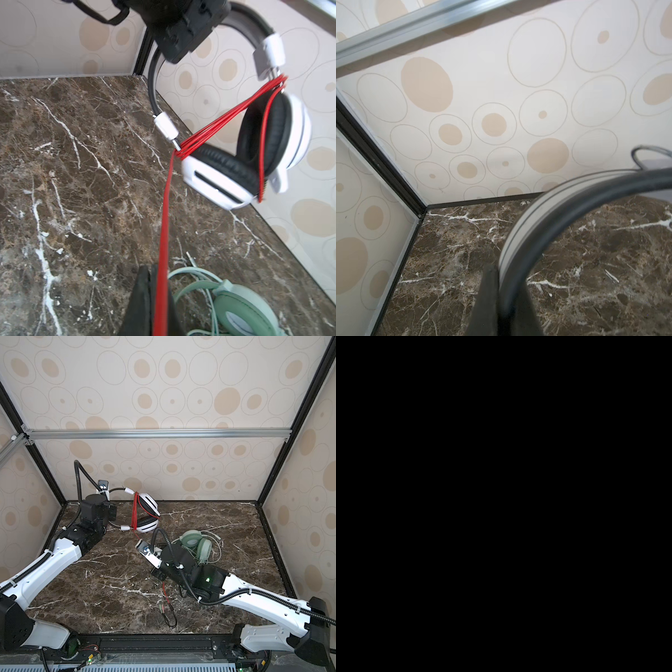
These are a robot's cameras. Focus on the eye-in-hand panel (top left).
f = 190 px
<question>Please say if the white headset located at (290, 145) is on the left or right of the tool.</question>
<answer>Right</answer>
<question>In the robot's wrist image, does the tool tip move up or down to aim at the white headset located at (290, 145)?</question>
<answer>Up</answer>
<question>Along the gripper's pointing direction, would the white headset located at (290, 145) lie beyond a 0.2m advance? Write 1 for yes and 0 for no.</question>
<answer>0</answer>
